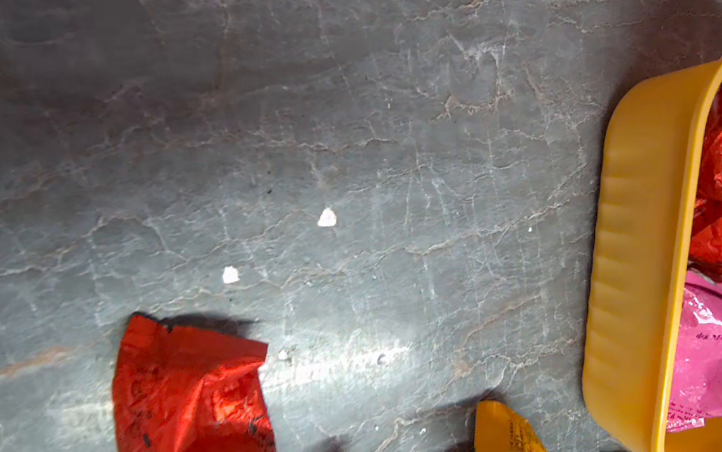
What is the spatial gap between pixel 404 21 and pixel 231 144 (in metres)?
0.10

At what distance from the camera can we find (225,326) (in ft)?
0.63

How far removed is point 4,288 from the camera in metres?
0.16

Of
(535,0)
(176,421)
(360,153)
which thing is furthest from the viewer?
(535,0)

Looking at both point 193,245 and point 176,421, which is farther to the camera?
point 193,245

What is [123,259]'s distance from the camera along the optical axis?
0.17 metres

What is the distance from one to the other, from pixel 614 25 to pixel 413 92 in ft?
0.48

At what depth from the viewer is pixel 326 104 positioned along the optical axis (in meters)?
0.19

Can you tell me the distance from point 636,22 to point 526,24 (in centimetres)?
9.0

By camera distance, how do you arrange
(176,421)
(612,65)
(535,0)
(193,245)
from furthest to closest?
(612,65)
(535,0)
(193,245)
(176,421)

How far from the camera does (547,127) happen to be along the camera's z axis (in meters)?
0.24

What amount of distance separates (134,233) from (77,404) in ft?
0.22

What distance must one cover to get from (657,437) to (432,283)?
5.70 inches

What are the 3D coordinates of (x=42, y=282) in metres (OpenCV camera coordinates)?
(-0.115, 0.019, 0.165)

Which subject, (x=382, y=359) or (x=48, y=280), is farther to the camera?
(x=382, y=359)

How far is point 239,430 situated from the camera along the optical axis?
18.5cm

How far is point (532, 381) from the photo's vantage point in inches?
10.44

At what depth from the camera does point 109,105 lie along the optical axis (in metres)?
0.17

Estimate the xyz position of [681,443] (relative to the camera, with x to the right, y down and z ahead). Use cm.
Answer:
(22.0, 13.9, 27.2)

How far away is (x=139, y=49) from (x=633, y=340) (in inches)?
10.89

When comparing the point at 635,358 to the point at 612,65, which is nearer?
the point at 635,358

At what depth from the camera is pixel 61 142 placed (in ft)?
0.53

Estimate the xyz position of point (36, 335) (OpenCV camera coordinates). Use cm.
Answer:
(-11.8, 3.8, 16.6)
